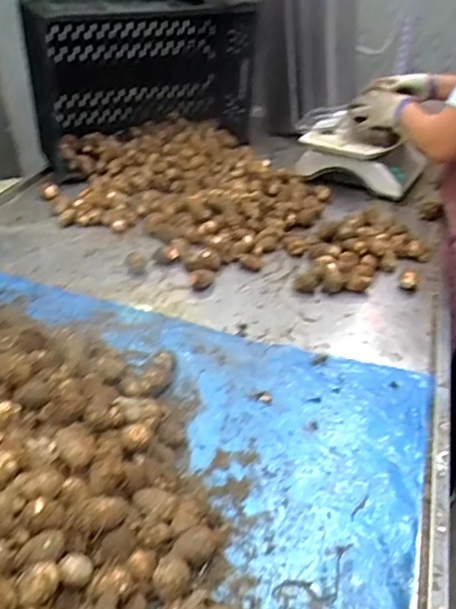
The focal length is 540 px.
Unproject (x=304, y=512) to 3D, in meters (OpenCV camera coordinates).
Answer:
(0.095, 0.258, 0.657)

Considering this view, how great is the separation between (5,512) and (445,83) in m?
1.098

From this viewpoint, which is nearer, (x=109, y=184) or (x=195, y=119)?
(x=109, y=184)

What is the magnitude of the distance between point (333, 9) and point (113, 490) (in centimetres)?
121.5

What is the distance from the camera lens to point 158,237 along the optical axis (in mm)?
1204

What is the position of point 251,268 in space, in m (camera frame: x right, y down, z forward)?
(0.047, -0.073, 1.091)

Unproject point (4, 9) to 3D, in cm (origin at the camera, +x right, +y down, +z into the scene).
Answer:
(-79.2, -104.2, 193.3)

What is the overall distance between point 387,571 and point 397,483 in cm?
12.3

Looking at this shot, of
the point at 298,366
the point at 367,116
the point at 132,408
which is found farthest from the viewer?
the point at 367,116

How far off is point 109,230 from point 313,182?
52.8 cm

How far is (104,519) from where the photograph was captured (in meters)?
0.574

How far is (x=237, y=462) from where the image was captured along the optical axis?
0.721 meters

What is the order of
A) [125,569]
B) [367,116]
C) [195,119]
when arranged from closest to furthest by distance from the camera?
1. [125,569]
2. [367,116]
3. [195,119]

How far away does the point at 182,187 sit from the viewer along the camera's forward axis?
1.394 m

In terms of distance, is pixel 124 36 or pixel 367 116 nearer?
pixel 367 116

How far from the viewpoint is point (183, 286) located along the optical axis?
1.059 m

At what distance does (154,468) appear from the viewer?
671 millimetres

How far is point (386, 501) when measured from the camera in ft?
2.180

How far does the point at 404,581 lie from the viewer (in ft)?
1.913

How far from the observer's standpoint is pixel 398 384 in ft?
2.716

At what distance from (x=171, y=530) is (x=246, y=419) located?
21.1 centimetres

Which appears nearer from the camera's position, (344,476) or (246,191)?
(344,476)

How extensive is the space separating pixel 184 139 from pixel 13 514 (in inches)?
47.47
